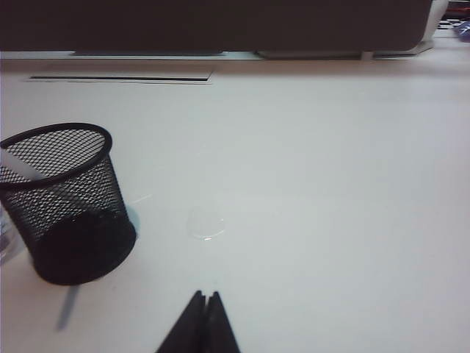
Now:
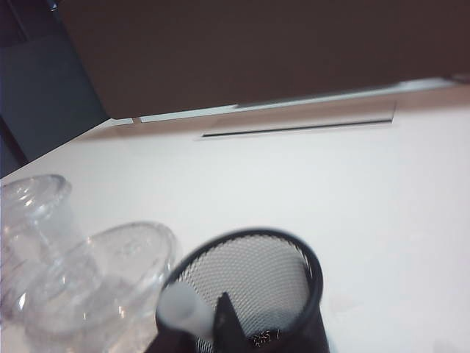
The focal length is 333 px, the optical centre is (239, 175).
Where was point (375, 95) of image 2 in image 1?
[200, 59]
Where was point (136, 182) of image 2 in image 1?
out of view
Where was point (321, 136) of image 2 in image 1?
[147, 86]
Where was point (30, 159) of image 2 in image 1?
out of view
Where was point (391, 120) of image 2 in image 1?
[206, 80]
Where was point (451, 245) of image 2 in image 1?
[214, 160]
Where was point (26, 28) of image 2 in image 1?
out of view
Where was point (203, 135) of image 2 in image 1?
[31, 77]
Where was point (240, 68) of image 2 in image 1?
[73, 13]
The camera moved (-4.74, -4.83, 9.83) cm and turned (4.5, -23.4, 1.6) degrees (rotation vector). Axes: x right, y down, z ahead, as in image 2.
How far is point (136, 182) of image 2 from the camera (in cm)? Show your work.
Same point in image 1: out of view, so can't triangulate
Depth by eye ≈ 59.7 cm
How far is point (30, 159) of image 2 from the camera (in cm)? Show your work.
Same point in image 1: out of view, so can't triangulate
Depth by eye ≈ 286.4 cm
